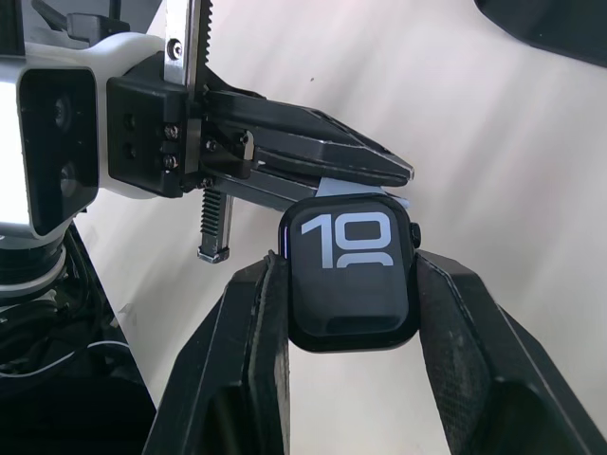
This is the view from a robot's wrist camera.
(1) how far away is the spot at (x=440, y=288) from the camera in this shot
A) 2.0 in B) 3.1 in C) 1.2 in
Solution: B) 3.1 in
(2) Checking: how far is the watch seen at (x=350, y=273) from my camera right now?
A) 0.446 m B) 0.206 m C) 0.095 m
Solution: C) 0.095 m
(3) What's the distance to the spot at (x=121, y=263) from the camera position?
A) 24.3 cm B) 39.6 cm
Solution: B) 39.6 cm
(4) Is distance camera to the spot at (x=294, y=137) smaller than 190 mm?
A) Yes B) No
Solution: A) Yes
